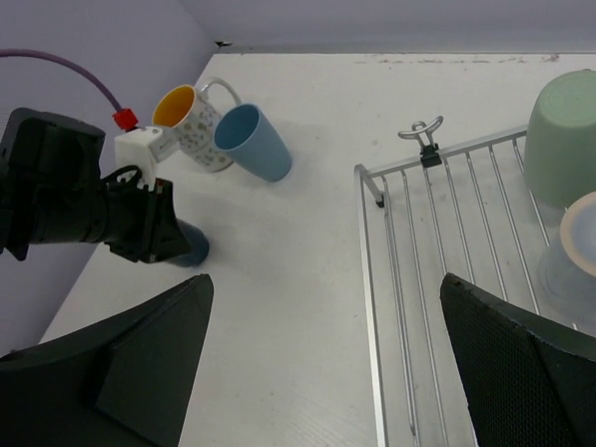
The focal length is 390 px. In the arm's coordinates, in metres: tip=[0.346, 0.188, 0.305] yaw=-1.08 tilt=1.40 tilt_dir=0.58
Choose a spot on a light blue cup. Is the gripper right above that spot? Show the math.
Light blue cup: at (270, 159)
Going straight down, the gripper lands at: (457, 378)
Gap right in the image: about -0.200 m
Gap up in the image: about 0.293 m
Image right, in the arm's axes = (cos(yaw), sin(yaw)) = (cos(-1.08), sin(-1.08)) = (0.471, -0.882)
Image up, in the arm's axes = (-sin(yaw), cos(yaw)) = (0.882, 0.471)
Move = gap right * image right + gap up * image up = -0.200 * (0.471, -0.882) + 0.293 * (0.882, 0.471) = (0.164, 0.314) m
New position = tip + move = (0.346, 0.188) + (0.164, 0.314) = (0.510, 0.502) m
Length of the move = sqrt(0.164^2 + 0.314^2) = 0.354 m
Lined up (within 0.02 m)? 0.354 >= 0.02, so no
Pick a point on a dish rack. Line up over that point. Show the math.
Dish rack: at (453, 209)
Going straight down, the gripper lands at: (457, 378)
Gap right in the image: about 0.024 m
Gap up in the image: about 0.183 m
Image right, in the arm's axes = (cos(yaw), sin(yaw)) = (cos(-1.08), sin(-1.08)) = (0.471, -0.882)
Image up, in the arm's axes = (-sin(yaw), cos(yaw)) = (0.882, 0.471)
Move = gap right * image right + gap up * image up = 0.024 * (0.471, -0.882) + 0.183 * (0.882, 0.471) = (0.173, 0.065) m
New position = tip + move = (0.346, 0.188) + (0.173, 0.065) = (0.519, 0.253) m
Length of the move = sqrt(0.173^2 + 0.065^2) = 0.185 m
Lined up before moving (within 0.02 m)? 0.185 >= 0.02, so no
